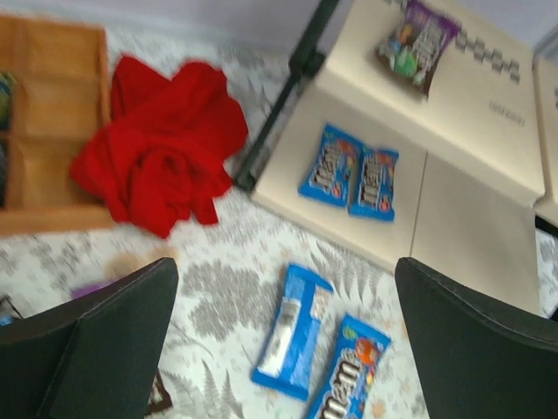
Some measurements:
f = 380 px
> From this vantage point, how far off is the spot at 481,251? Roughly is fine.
56 cm
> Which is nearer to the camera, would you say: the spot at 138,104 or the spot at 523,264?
the spot at 138,104
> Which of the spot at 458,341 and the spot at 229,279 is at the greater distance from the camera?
the spot at 229,279
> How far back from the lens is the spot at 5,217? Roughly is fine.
35 cm
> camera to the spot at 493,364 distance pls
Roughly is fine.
8 cm
